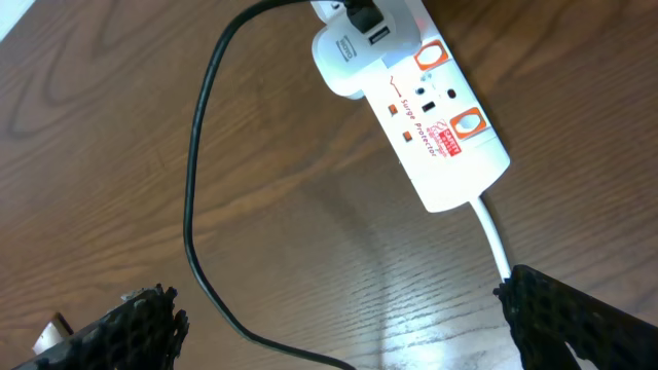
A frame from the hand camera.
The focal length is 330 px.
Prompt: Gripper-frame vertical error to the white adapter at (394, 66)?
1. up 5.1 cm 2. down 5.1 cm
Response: 1

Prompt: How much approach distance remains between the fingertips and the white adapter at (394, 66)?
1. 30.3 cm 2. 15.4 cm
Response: 2

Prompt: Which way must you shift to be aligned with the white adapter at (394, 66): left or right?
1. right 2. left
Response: 1

